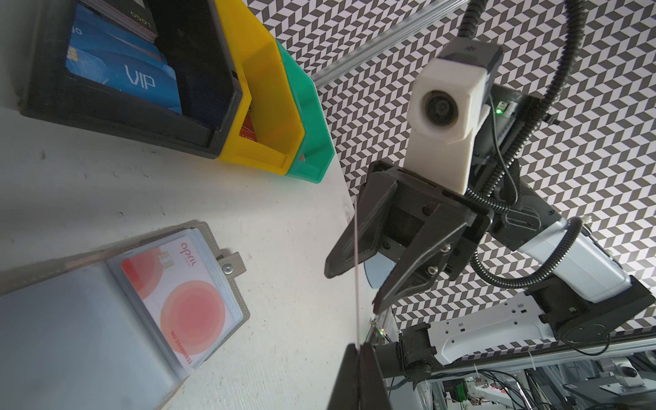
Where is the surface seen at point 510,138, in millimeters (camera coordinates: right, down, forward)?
(140, -70, 201)

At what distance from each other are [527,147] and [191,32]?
80.5 centimetres

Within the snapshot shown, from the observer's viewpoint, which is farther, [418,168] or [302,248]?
[302,248]

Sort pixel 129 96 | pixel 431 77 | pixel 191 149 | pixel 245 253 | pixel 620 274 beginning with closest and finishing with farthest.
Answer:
pixel 431 77 → pixel 129 96 → pixel 191 149 → pixel 245 253 → pixel 620 274

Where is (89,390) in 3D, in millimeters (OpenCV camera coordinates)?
(-146, 87, 128)

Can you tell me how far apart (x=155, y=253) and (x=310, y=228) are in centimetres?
27.8

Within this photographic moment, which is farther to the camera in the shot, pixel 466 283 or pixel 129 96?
pixel 466 283

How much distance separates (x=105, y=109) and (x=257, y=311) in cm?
20.5

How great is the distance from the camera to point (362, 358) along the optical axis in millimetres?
76

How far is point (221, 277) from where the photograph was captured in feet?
0.71

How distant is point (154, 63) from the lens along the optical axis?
202 millimetres

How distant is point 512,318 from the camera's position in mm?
408

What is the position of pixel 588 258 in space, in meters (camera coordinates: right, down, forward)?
(0.316, 0.042, 0.304)

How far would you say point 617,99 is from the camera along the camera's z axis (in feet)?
1.97

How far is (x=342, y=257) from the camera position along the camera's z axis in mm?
145

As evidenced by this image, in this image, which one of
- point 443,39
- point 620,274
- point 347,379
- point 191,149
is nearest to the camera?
point 347,379

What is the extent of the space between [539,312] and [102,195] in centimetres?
56.7

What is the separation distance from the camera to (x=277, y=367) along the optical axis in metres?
0.26

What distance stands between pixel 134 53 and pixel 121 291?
0.583 feet

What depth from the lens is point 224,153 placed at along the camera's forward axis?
0.778 feet

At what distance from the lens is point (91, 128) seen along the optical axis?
14.6 cm

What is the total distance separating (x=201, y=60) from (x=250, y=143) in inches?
3.16

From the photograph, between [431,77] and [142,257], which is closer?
[431,77]
